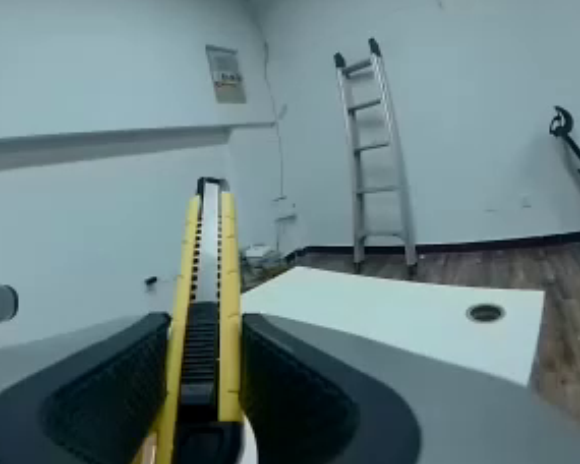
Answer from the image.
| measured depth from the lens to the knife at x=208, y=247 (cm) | 13.2 |
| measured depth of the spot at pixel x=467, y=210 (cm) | 248.0 |
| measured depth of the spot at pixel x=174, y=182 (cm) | 221.7 |
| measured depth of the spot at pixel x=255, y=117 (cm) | 292.7 |
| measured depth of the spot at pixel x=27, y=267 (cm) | 138.8 |
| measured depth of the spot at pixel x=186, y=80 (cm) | 222.5 |
